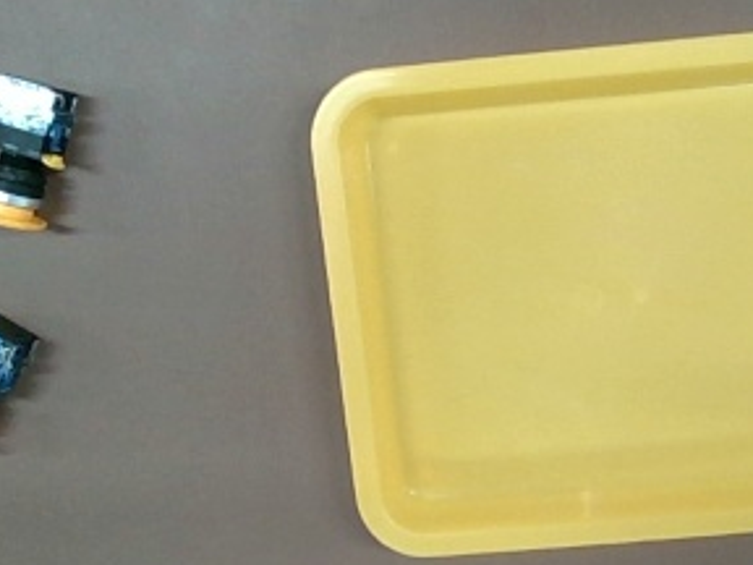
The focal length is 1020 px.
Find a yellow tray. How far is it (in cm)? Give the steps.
Pixel: (641, 281)
Edge pixels: (631, 45), (673, 537)
Size in pixels = sqrt((673 - 631)^2 + (537 - 45)^2) = 494 px
Real size: about 26.6 cm
Depth = focal length * real size / size in pixels = 1020 * 26.6 / 494 = 54.9 cm
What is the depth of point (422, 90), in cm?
51.4
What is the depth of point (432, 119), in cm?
54.4
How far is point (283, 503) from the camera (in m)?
0.591
